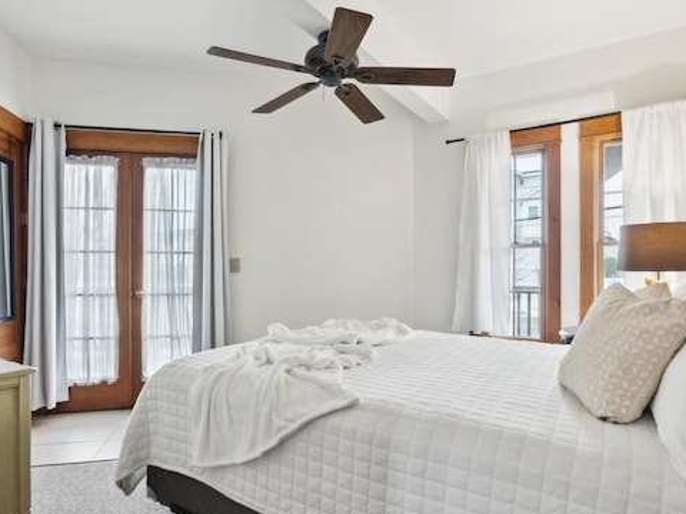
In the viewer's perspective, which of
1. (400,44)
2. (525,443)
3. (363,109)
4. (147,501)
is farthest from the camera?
(400,44)

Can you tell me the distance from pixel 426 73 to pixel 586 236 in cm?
191

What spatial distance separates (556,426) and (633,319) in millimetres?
377

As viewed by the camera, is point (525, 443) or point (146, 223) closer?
point (525, 443)

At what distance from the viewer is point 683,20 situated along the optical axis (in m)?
2.96

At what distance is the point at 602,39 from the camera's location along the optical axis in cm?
321

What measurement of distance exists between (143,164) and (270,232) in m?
1.15

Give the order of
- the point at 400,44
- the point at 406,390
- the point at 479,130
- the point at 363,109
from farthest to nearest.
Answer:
the point at 479,130 → the point at 400,44 → the point at 363,109 → the point at 406,390

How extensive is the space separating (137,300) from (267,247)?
113 centimetres

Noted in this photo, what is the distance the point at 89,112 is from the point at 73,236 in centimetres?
99

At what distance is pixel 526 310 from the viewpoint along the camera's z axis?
3.56 meters

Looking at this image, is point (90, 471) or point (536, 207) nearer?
point (90, 471)

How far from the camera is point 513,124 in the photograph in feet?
11.8

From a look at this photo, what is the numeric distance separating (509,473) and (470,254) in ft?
9.04

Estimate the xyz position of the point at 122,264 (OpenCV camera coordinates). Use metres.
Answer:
(-1.77, 0.06, 3.60)

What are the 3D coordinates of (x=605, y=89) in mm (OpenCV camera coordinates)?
(1864, -1192, 3276)

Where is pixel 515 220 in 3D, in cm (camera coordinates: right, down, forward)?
(136, -29, 360)

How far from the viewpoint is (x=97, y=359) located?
3538mm

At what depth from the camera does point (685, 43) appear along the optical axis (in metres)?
3.02

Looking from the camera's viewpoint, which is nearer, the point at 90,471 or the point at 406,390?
the point at 406,390

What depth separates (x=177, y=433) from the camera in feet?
5.43

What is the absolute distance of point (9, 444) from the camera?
1683mm

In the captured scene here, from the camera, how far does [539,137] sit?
136 inches
